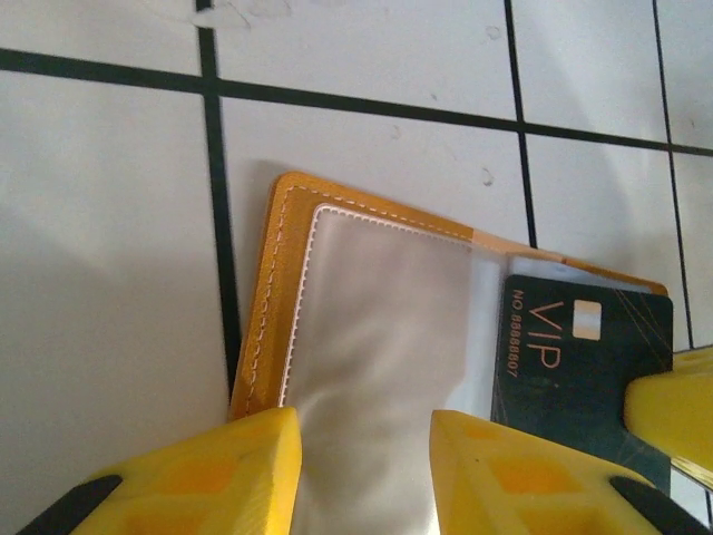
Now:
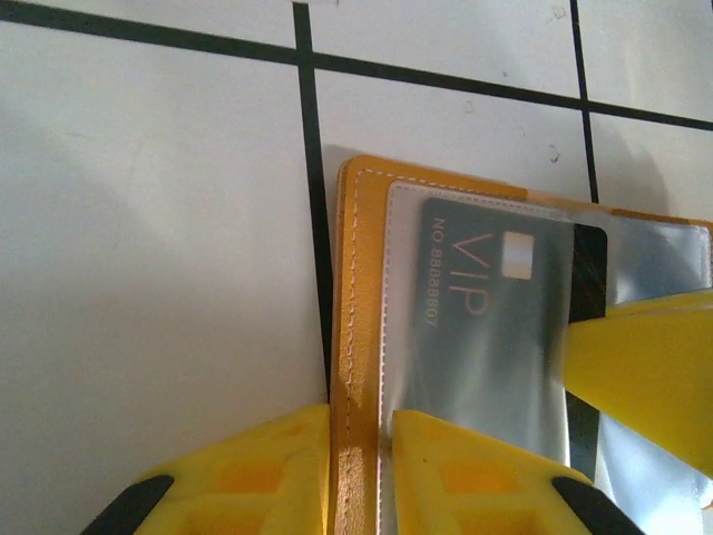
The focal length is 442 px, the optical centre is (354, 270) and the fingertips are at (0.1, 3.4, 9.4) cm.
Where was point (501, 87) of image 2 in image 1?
[430, 110]
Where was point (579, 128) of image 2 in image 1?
[516, 151]
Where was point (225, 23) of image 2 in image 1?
[121, 51]
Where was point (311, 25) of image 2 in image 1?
[218, 50]
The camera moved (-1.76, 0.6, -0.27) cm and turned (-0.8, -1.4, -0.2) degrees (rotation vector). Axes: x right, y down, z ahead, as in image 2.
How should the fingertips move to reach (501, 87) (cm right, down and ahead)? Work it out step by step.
Match in image 1: (430, 110)
Lens distortion: small
Corrected for the turn = (430, 110) rotated by (0.8, 1.4, 0.2) degrees = (442, 103)
Shift in x = 442 - 501 = -59 px
Pixels from centre = 442 - 354 = 88 px
Depth = (focal length * move right - pixels from centre * move ahead) / shift = (442 * (-1.76) - 88 * (-0.27)) / (-59) = (-777.92 - (-23.76)) / (-59) = -754.16 / (-59) = 12.8 cm
Right of the camera = (x - centre x) * depth / focal length = (501 - 354) * 12.8 / 442 = 4.3 cm
Down from the camera = (y - centre y) * depth / focal length = (87 - 270) * 12.8 / 442 = -5.3 cm
Offset = (right, down, depth) - fingertips = (4.3, -5.3, 12.8) - (0.1, 3.4, 9.4) = (4.2, -8.7, 3.4) cm
Between the fingers? no
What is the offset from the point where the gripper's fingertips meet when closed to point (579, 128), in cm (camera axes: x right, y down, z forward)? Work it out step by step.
Match in image 1: (516, 151)
Lens distortion: small
Corrected for the turn = (516, 151) rotated by (0.8, 1.4, 0.2) degrees = (529, 144)
Shift in x = 529 - 579 = -50 px
Pixels from centre = 529 - 354 = 175 px
Depth = (focal length * move right - pixels from centre * move ahead) / shift = (442 * (-1.76) - 175 * (-0.27)) / (-50) = (-777.92 - (-47.25)) / (-50) = -730.67 / (-50) = 14.6 cm
Right of the camera = (x - centre x) * depth / focal length = (579 - 354) * 14.6 / 442 = 7.4 cm
Down from the camera = (y - centre y) * depth / focal length = (128 - 270) * 14.6 / 442 = -4.7 cm
Offset = (right, down, depth) - fingertips = (7.4, -4.7, 14.6) - (0.1, 3.4, 9.4) = (7.3, -8.1, 5.2) cm
Between the fingers? no
